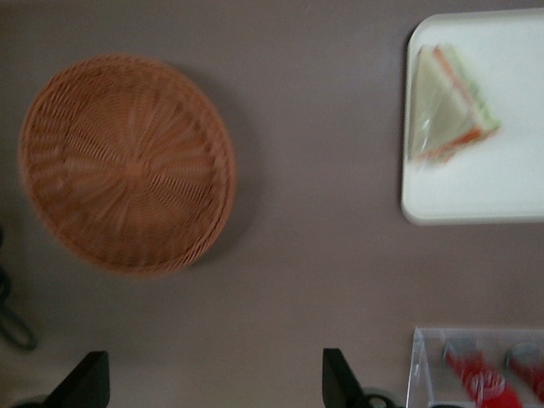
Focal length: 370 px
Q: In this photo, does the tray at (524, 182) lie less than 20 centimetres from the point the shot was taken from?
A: no
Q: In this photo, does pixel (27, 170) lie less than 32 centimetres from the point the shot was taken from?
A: no
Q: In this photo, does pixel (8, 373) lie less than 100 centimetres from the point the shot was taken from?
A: yes
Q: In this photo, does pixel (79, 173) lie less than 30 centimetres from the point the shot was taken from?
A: no
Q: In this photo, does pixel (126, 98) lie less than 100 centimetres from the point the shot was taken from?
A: yes
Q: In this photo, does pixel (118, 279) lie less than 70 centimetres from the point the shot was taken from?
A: yes
